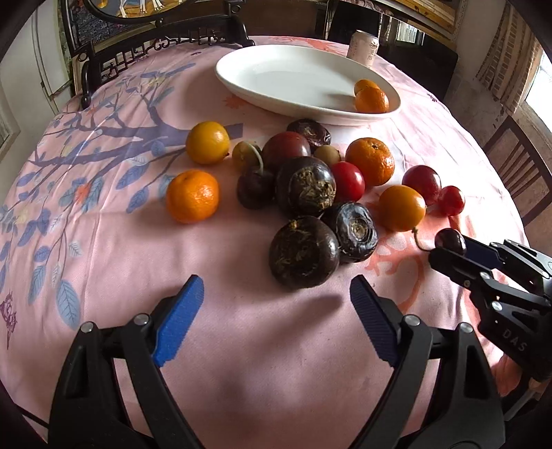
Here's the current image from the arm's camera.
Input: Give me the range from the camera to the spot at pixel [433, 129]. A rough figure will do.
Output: Depth: 0.25 m.
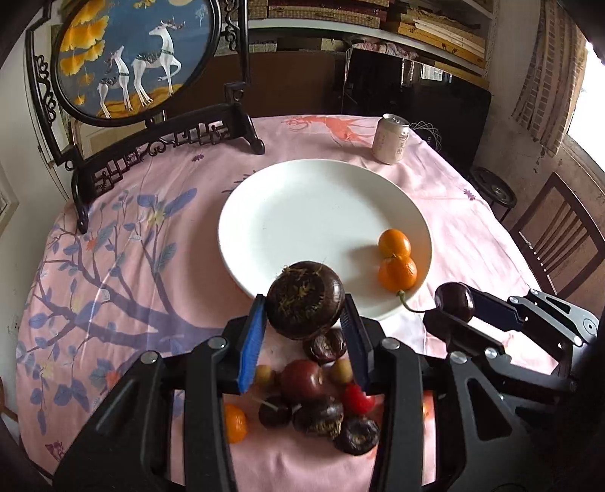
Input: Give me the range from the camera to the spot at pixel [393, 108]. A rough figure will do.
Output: Depth: 2.06 m.
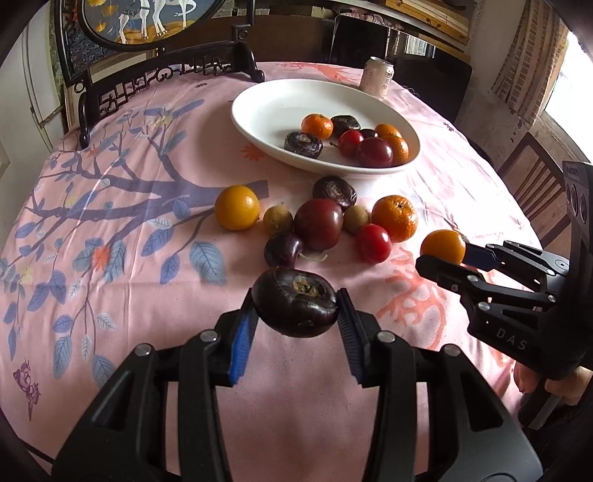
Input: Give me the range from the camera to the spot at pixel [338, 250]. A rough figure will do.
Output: Depth: 0.19 m.
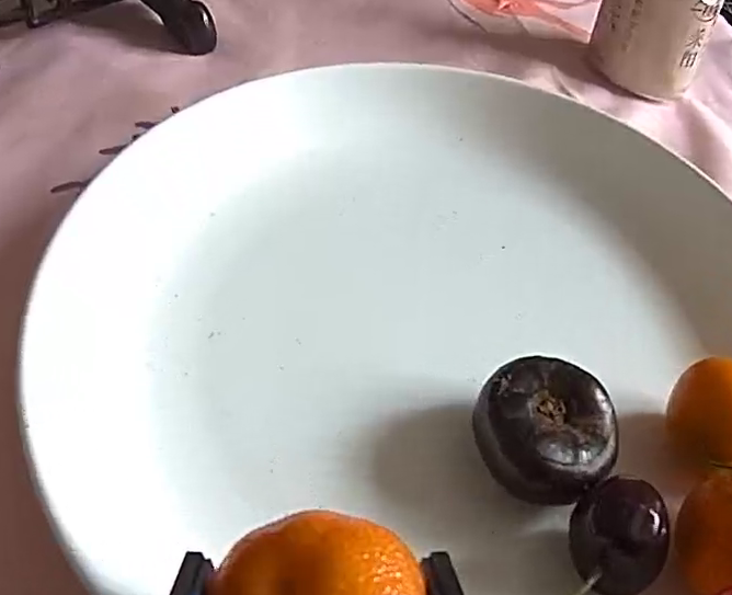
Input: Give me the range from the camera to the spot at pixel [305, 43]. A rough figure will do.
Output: Depth: 0.35 m.
